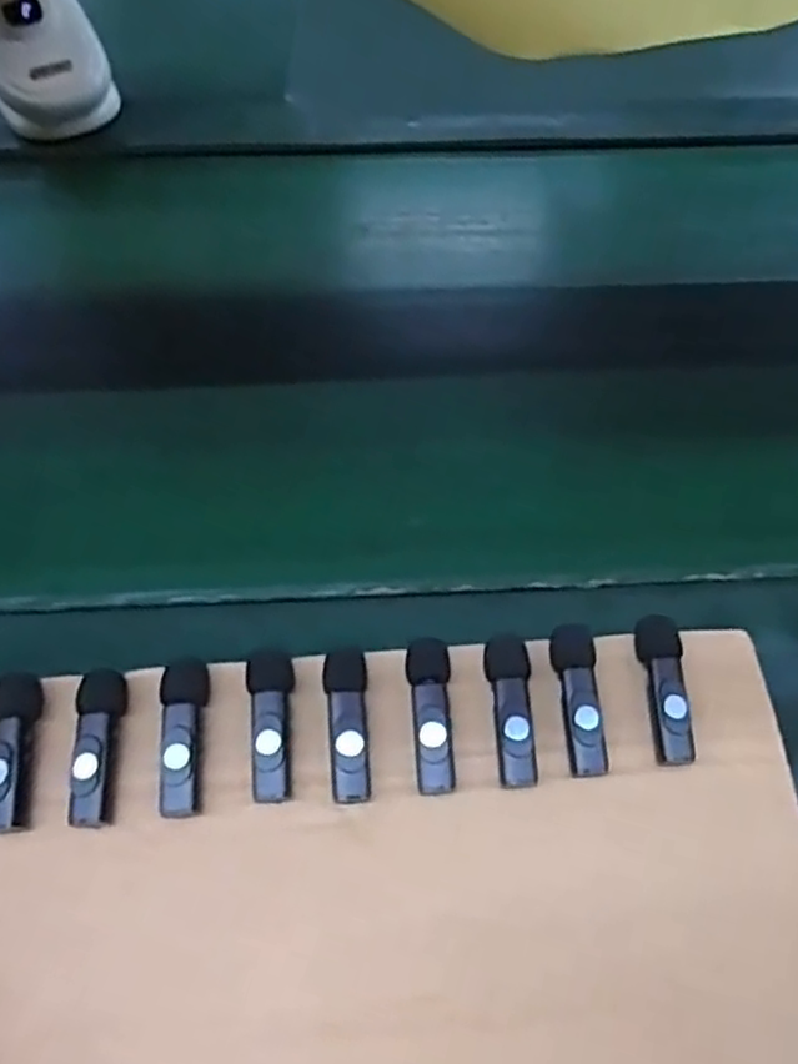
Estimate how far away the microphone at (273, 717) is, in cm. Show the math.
Edge pixels: (270, 651), (270, 802)
True span across the view ≈ 6.5 cm
Span in pixels = 802 - 651 = 151 px
Focal length ≈ 870 px
Distance from the camera = focal length × true span / span in pixels = 870 × 6.5 / 151 = 37.5 cm
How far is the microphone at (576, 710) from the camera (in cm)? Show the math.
Edge pixels: (568, 624), (587, 777)
True span across the view ≈ 6.6 cm
Span in pixels = √((587 - 568)² + (777 - 624)²) = 154 px
Distance from the camera = focal length × true span / span in pixels = 870 × 6.6 / 154 = 37.3 cm
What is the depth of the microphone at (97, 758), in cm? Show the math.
Edge pixels: (107, 669), (84, 828)
True span across the view ≈ 6.7 cm
Span in pixels = √((107 - 84)² + (828 - 669)²) = 161 px
Distance from the camera = focal length × true span / span in pixels = 870 × 6.7 / 161 = 36.2 cm
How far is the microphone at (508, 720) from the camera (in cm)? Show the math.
Edge pixels: (502, 635), (524, 787)
True span across the view ≈ 6.6 cm
Span in pixels = √((524 - 502)² + (787 - 635)²) = 154 px
Distance from the camera = focal length × true span / span in pixels = 870 × 6.6 / 154 = 37.3 cm
